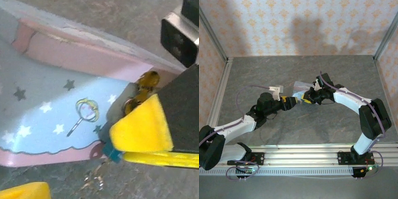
Measured point to point, the key at (91, 180) and the tiny dark bluish padlock at (109, 154) are 12.0 centimeters apart.
Looking through the camera, the tiny dark bluish padlock at (109, 154) is about 16.7 centimeters away.
Seen from the camera, the key at (91, 180) lies at a depth of 27.6 centimeters.
As the crow flies, the spot at (122, 169) to the spot at (152, 98) is 16.5 centimeters.
